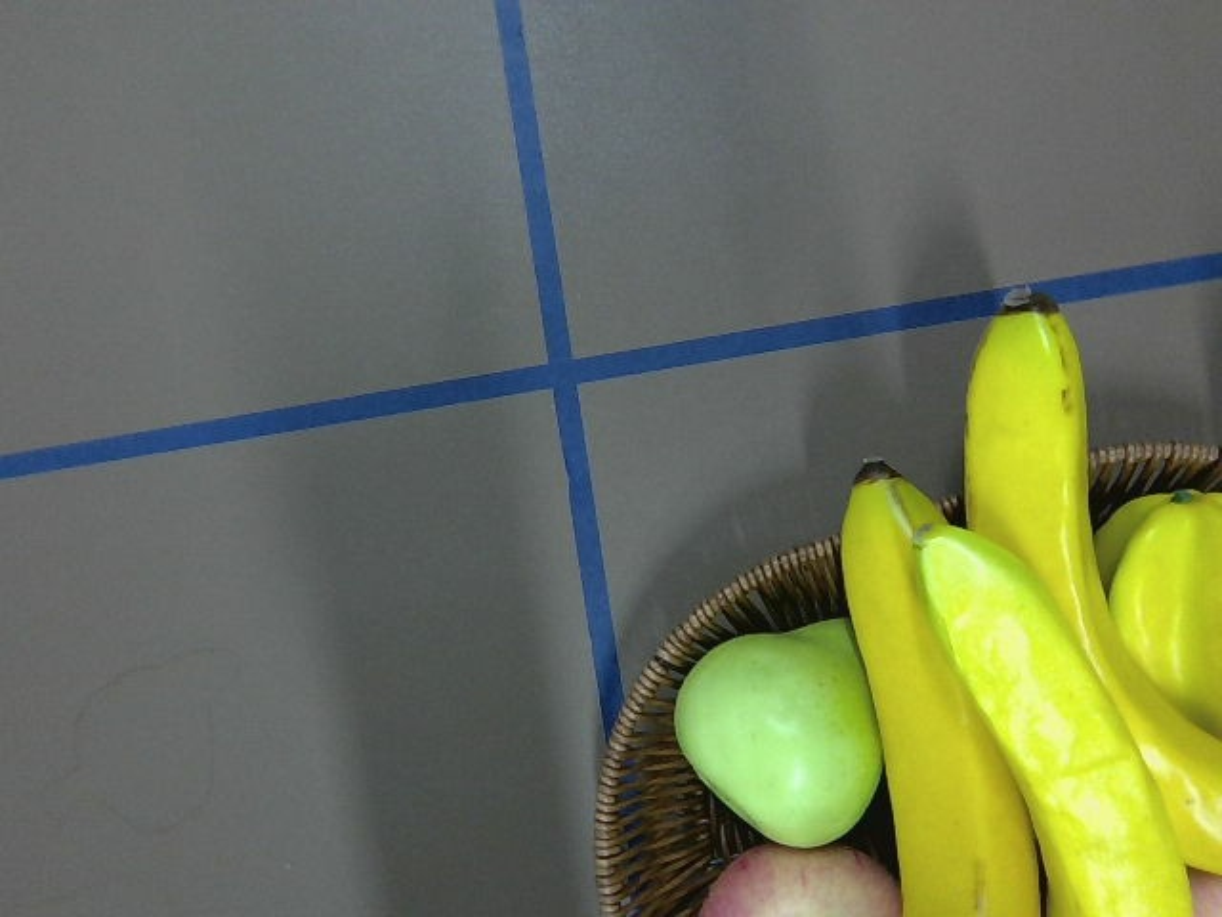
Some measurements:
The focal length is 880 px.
(1) From the camera's view, the space between the green pear and the banana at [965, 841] lies on which side of the banana, left or right?
Solution: left
(2) If I tell you to grab whichever is farther left in the image, which do you take, the banana or the green pear?
Solution: the green pear
